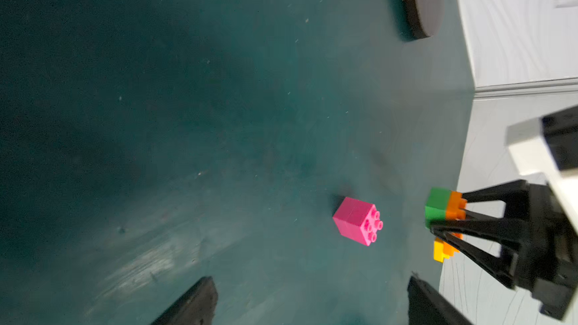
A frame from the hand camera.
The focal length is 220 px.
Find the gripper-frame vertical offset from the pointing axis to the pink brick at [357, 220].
0.063 metres down

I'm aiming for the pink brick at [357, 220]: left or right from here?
right

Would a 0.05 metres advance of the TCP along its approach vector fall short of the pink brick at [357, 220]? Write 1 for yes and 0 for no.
1

